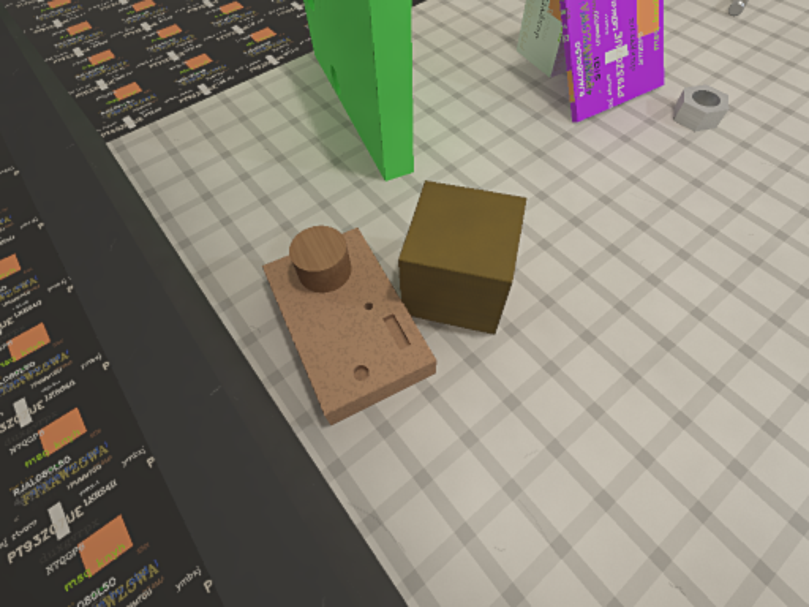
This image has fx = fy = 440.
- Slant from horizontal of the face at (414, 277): 90 deg
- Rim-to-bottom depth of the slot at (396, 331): 0.4 cm
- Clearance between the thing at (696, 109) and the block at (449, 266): 20.0 cm
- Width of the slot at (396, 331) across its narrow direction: 0.7 cm
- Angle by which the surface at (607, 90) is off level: 57 deg
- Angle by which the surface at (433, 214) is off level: 0 deg
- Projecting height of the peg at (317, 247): 2.2 cm
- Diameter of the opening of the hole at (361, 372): 0.9 cm
